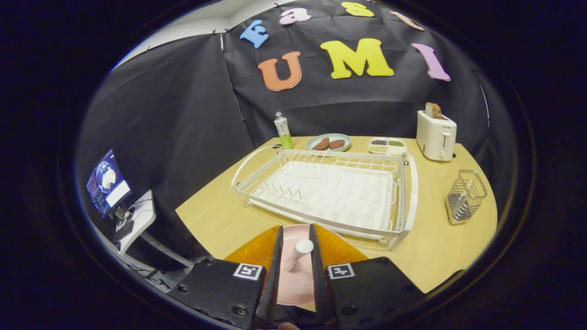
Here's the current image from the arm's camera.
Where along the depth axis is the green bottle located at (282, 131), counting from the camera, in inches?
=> Approximately 25.6 in
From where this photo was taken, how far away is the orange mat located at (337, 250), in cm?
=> Approximately 9.2 cm
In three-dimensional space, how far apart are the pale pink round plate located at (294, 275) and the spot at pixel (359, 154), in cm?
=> Approximately 37.2 cm
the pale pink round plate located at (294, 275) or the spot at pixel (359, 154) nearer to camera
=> The pale pink round plate located at (294, 275)
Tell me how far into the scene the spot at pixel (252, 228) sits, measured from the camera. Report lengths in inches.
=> Approximately 12.4 in
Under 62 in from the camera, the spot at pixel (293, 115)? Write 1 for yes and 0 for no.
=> 1
